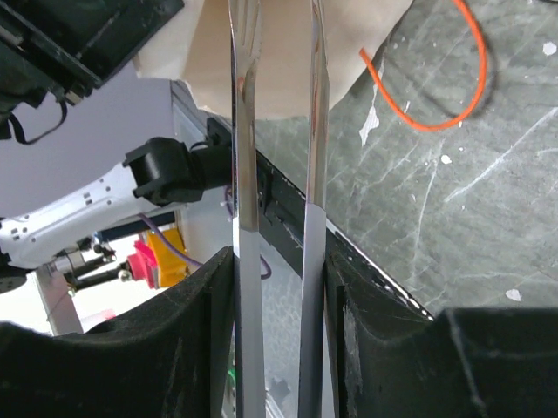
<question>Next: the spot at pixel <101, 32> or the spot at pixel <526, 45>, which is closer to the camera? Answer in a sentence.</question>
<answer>The spot at pixel <526, 45> is closest.</answer>
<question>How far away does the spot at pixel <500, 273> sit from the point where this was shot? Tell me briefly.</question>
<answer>Close to 0.261 m.</answer>
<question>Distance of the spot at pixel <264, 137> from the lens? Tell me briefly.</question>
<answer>Maybe 0.503 m.</answer>
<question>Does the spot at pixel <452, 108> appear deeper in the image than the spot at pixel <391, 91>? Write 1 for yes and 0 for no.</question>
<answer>0</answer>
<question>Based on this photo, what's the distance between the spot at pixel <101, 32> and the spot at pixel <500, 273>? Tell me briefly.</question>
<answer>approx 0.321 m</answer>
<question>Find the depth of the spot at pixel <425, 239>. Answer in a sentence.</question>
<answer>It's 0.312 m away.</answer>
